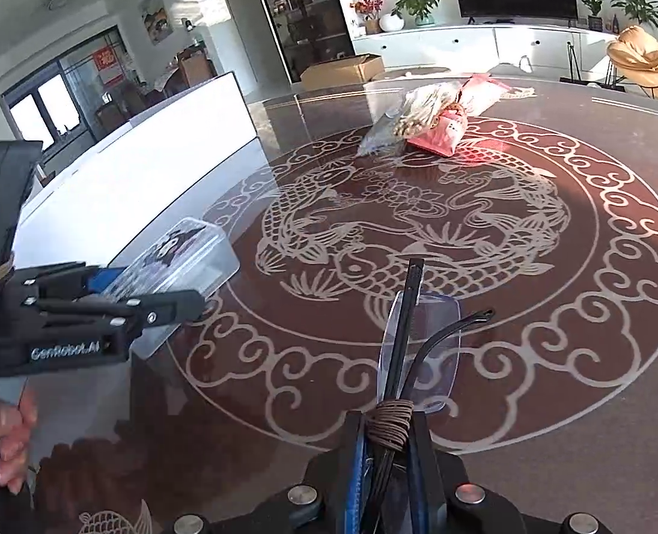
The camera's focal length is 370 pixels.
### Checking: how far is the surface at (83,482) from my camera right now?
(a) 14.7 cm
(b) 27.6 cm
(a) 14.7 cm

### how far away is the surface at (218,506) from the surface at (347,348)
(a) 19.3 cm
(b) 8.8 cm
(b) 8.8 cm

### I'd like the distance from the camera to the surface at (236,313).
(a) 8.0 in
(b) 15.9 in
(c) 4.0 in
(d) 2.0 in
(a) 8.0 in

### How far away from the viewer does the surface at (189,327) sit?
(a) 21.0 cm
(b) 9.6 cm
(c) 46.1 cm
(a) 21.0 cm

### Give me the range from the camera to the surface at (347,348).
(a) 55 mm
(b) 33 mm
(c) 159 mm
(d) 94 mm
(c) 159 mm

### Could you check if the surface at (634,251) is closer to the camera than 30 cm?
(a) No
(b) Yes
(b) Yes

